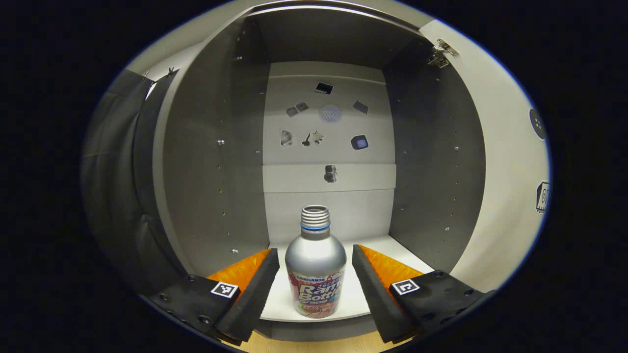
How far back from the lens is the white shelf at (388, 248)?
33.4cm
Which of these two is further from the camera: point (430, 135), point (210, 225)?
point (430, 135)
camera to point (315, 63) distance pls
36.7cm
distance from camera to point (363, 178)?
40.3cm
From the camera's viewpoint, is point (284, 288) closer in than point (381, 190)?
yep
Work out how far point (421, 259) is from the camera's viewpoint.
24.7cm
